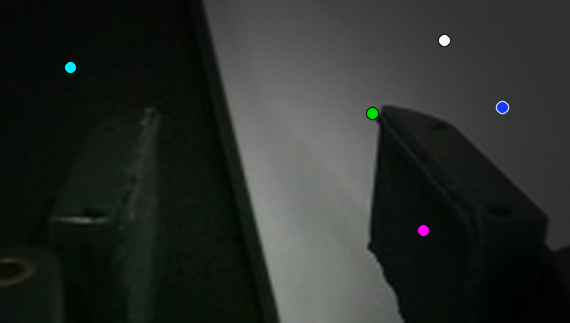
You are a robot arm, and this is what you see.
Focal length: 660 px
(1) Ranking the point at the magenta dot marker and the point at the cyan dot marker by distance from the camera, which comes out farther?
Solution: The point at the cyan dot marker
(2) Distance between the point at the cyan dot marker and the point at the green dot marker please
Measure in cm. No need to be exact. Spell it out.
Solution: Seven centimetres
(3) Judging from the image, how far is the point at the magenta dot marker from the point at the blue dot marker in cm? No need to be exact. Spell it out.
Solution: Seven centimetres
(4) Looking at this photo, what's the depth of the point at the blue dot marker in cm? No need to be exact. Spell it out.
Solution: Fourteen centimetres
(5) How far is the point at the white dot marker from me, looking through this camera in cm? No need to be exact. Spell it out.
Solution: Fifteen centimetres
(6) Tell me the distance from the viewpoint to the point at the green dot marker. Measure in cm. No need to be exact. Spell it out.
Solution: Fourteen centimetres
